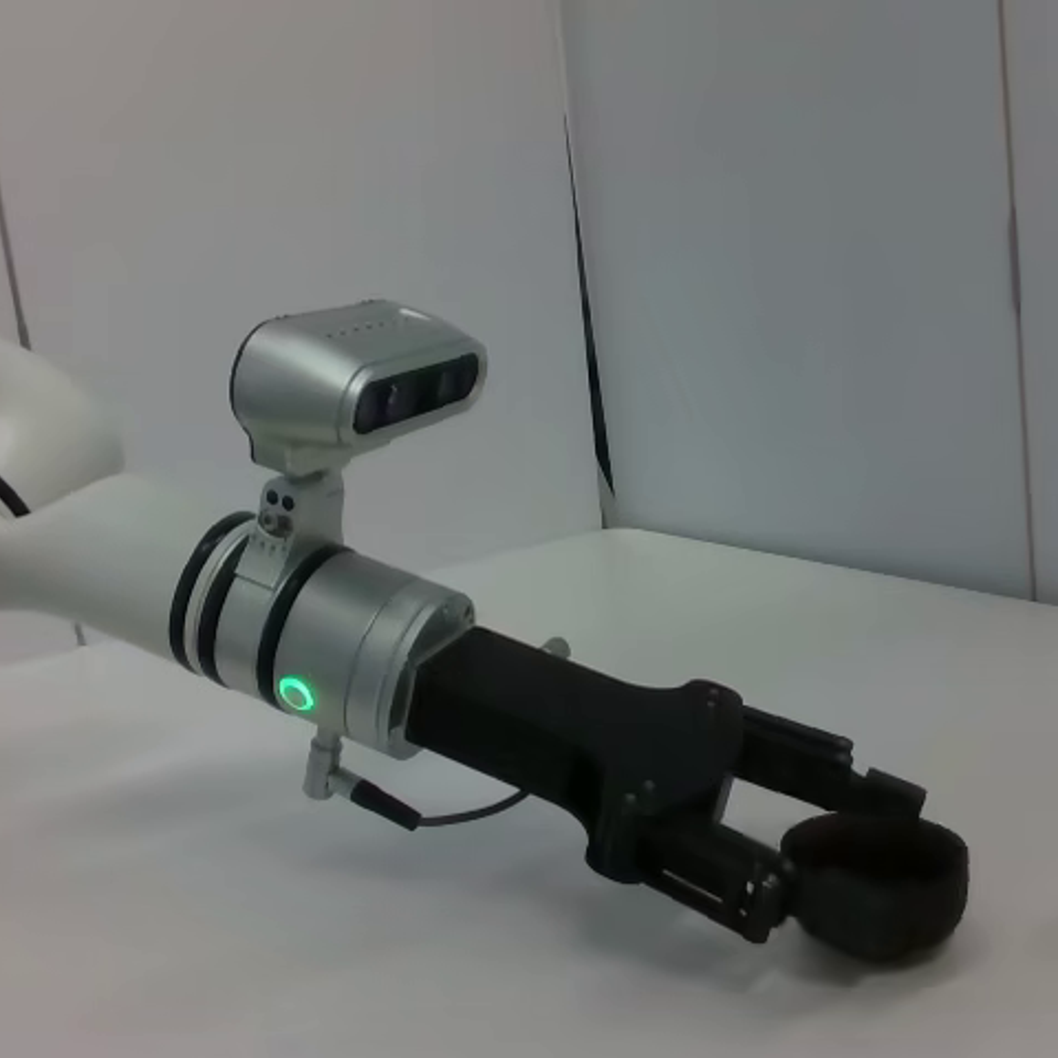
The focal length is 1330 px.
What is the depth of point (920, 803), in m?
0.400
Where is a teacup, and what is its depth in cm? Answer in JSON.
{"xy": [871, 887], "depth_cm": 36.4}
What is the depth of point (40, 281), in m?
0.816
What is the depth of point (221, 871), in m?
0.493
